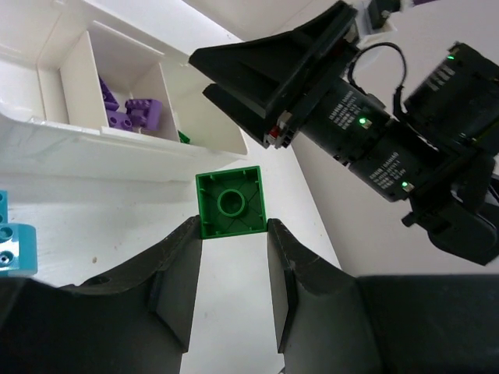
1. In the camera image, is it false that the green brick @ (231, 202) isn't on the purple brick @ (144, 111)'s right?
yes
2. If the photo were cut vertically halfway between the purple brick @ (144, 111) and the green brick @ (231, 202), would the green brick @ (231, 202) be on the right or left piece?
right
